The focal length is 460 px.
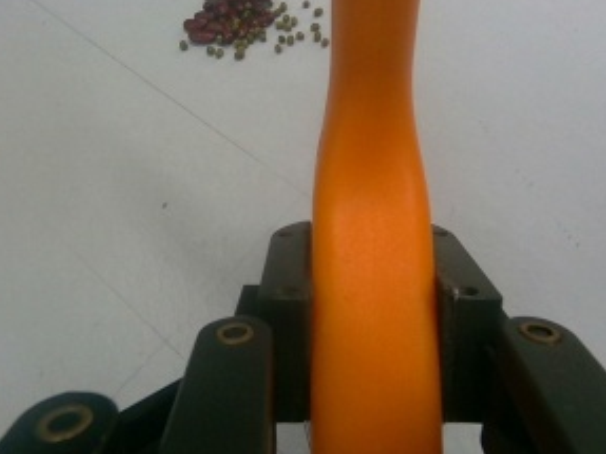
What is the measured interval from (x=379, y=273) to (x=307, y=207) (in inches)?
5.66

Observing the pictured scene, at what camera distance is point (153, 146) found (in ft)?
0.804

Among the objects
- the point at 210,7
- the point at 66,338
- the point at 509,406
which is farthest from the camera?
the point at 210,7

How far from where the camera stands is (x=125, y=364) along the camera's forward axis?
199 mm

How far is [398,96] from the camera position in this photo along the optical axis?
9.1 cm

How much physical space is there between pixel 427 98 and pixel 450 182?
5.2 centimetres

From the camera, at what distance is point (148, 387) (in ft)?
0.636

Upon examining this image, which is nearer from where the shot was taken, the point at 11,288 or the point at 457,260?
the point at 457,260

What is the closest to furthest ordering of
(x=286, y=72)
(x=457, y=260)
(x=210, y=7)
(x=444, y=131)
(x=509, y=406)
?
(x=509, y=406), (x=457, y=260), (x=444, y=131), (x=286, y=72), (x=210, y=7)

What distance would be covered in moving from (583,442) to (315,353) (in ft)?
0.133

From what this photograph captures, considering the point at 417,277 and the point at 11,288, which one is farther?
the point at 11,288

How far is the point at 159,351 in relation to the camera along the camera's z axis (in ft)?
0.656

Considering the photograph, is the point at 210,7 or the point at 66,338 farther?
the point at 210,7

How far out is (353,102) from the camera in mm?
91

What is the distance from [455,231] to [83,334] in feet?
0.571

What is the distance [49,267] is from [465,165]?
0.206 m

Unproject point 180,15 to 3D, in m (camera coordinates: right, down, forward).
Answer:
(-0.074, -0.129, 0.284)

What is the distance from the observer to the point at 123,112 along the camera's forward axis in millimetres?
256

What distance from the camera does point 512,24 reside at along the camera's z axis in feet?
0.847

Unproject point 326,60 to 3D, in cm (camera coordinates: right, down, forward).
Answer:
(1.3, -9.4, 25.9)

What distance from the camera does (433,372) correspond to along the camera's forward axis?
7.4 centimetres

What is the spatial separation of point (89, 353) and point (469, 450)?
163mm

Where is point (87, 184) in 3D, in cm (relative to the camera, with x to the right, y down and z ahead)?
(-11.0, -2.2, 23.9)
